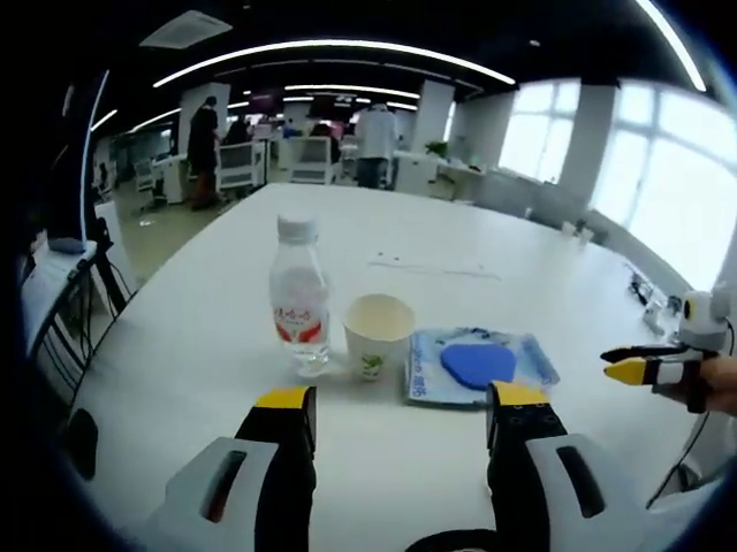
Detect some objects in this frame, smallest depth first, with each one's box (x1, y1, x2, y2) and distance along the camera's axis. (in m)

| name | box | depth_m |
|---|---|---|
| clear plastic water bottle | [269, 215, 329, 377] | 0.182 |
| paper cup | [343, 294, 415, 381] | 0.241 |
| dark blue flat object | [440, 344, 516, 391] | 0.285 |
| white office chair | [216, 143, 265, 192] | 2.021 |
| white office chair | [289, 137, 335, 185] | 2.251 |
| white office chair | [341, 136, 358, 179] | 2.767 |
| green potted plant | [425, 141, 448, 159] | 3.188 |

